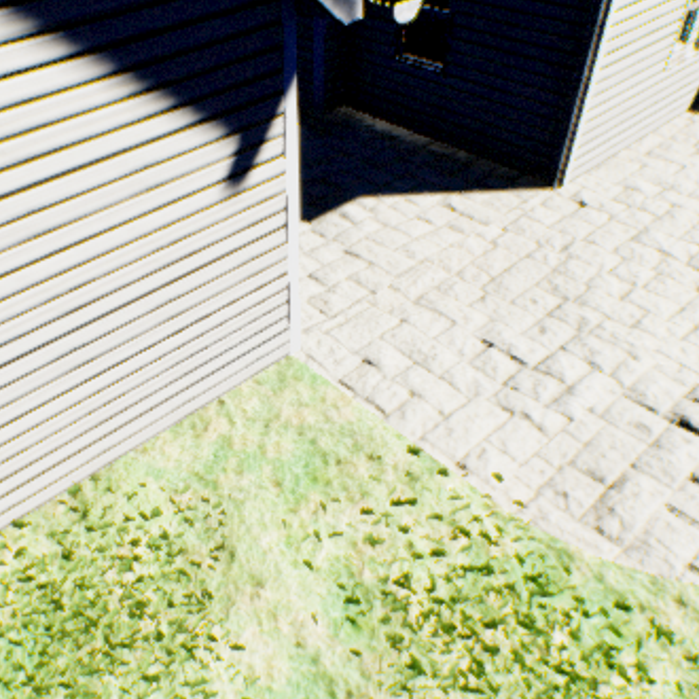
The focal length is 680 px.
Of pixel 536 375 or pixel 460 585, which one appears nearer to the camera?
pixel 460 585

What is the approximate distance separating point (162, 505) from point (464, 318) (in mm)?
3771

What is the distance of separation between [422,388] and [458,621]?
233 cm

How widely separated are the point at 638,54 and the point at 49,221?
814cm

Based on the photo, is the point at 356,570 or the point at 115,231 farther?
the point at 356,570

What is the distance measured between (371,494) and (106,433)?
2.28m

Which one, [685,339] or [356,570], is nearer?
[356,570]

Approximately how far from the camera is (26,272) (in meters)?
4.24

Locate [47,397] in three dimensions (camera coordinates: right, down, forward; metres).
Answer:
(-2.30, 0.36, 4.87)

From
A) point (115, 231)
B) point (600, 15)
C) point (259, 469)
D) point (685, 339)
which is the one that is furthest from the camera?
point (600, 15)

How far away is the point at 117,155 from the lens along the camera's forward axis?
434cm

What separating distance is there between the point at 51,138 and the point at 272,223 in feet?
7.12

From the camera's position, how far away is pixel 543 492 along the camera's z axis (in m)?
5.80

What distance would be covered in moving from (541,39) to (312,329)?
15.9 feet

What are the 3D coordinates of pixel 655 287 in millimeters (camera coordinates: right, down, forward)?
(3288, -683, 8018)

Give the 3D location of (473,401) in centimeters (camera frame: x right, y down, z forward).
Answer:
(110, 49, 655)

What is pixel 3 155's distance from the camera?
3765 millimetres

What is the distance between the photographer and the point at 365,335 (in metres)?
7.20

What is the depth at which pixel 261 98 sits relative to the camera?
503cm

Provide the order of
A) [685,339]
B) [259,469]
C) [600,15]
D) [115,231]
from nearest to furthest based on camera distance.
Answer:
[115,231]
[259,469]
[685,339]
[600,15]

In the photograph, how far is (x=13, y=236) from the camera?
4.05 m

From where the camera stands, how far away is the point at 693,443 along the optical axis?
629 centimetres

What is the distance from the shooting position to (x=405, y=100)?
1077cm
